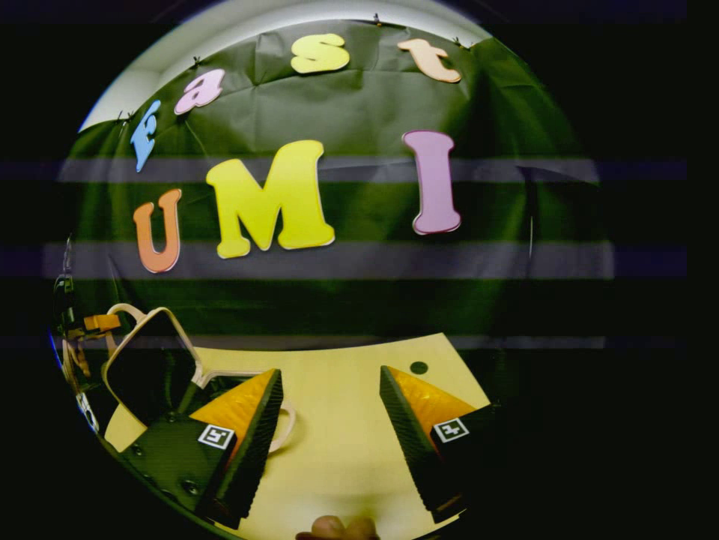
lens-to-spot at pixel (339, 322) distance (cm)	79.1
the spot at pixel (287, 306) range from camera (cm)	75.9
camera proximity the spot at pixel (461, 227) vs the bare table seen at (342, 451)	bare table seen at (342, 451)
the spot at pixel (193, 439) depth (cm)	5.1
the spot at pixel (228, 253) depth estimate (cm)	69.5
